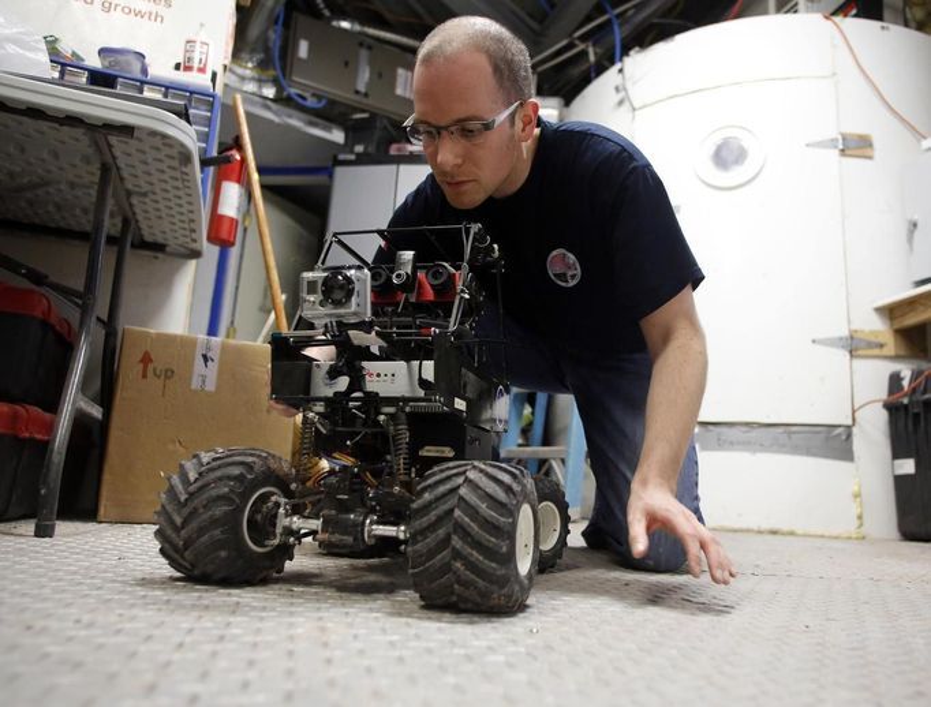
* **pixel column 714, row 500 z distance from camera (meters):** 3.33
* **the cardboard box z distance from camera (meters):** 2.43
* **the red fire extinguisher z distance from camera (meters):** 2.94
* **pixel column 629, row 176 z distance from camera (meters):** 1.92
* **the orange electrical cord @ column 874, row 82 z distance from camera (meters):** 3.40
